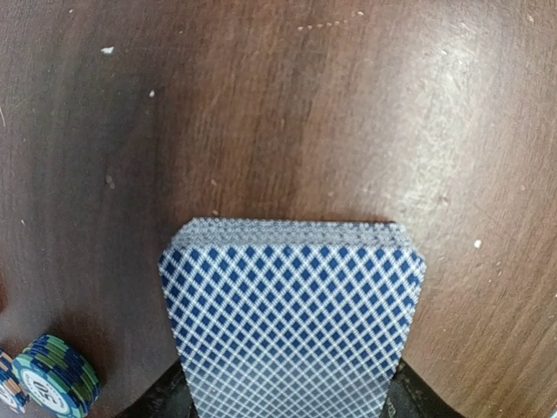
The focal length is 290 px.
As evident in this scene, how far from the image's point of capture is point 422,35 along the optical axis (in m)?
0.062

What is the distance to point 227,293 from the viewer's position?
0.214 ft

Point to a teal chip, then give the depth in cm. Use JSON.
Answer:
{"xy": [52, 376], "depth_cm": 7.9}

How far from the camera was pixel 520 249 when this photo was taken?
0.080 metres

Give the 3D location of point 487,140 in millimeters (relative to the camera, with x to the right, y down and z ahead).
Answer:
(59, -23, 70)

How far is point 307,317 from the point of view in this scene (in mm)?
67

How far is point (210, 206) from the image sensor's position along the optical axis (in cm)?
7.8

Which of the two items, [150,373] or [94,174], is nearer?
[94,174]

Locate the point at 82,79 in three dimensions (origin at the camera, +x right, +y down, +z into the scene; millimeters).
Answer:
(-61, -41, 66)

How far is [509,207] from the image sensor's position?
76 millimetres

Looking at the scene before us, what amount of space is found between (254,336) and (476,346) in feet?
0.295

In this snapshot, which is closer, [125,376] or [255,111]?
[255,111]

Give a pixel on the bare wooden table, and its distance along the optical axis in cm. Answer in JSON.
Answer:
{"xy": [287, 104], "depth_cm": 6.9}

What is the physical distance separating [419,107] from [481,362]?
0.107 m

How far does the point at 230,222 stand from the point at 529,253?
10.4 cm

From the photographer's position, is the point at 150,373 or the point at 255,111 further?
the point at 150,373

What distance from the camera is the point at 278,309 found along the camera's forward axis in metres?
0.066

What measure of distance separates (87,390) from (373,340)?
11.7 centimetres

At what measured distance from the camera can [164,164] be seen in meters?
0.074
